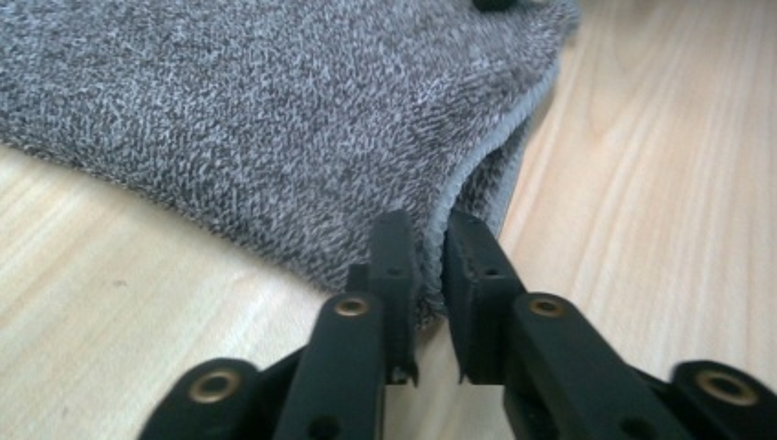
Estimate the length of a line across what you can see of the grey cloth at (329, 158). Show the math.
Real size ≈ 13.8 cm
Edge pixels: (46, 158), (519, 158)
Size in the image = 519 - 46 = 473 px
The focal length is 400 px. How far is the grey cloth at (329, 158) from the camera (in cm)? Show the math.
Distance = focal length · real size / size in the image = 400 · 13.8 / 473 = 11.7 cm
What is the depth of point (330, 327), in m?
0.06
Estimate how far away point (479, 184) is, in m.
0.11
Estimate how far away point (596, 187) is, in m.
0.13
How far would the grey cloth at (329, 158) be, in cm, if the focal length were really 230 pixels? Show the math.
Distance = focal length · real size / size in the image = 230 · 13.8 / 473 = 6.7 cm
